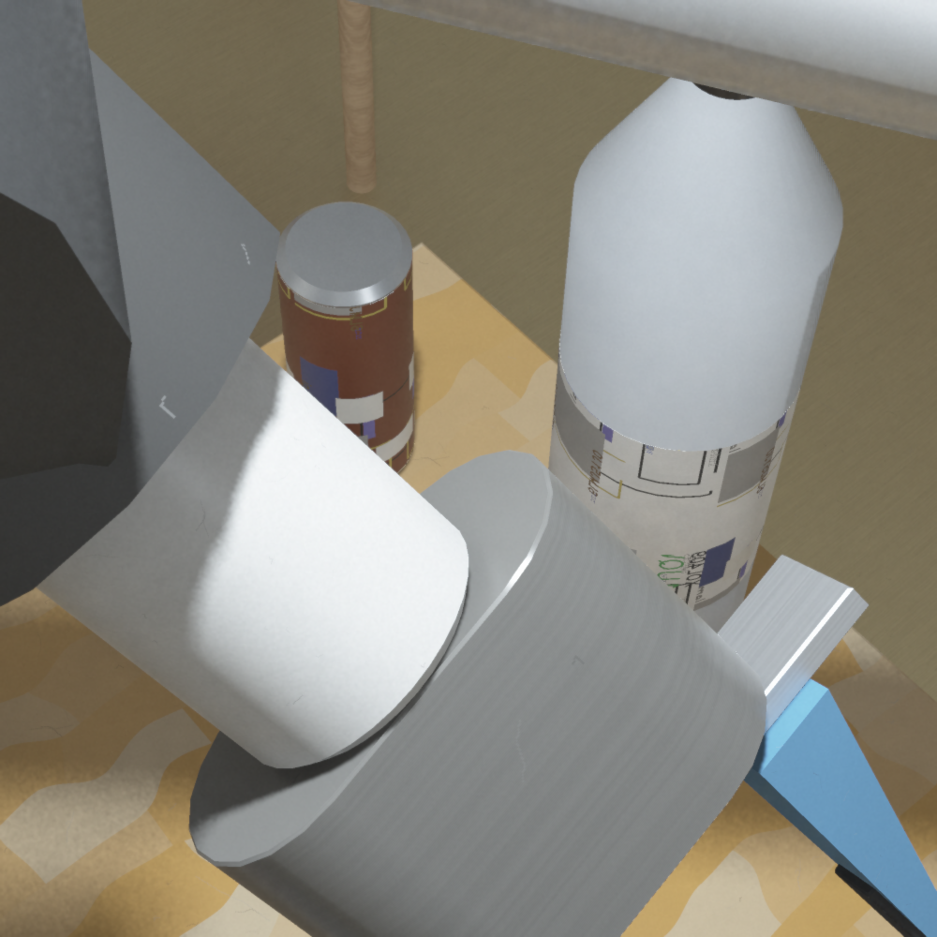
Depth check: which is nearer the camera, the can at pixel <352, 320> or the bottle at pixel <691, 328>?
The bottle.
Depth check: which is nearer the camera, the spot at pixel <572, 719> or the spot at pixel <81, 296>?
The spot at pixel <81, 296>.
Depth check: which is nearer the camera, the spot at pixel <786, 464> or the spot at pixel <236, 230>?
The spot at pixel <236, 230>.
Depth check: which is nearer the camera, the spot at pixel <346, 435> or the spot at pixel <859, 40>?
The spot at pixel <346, 435>.
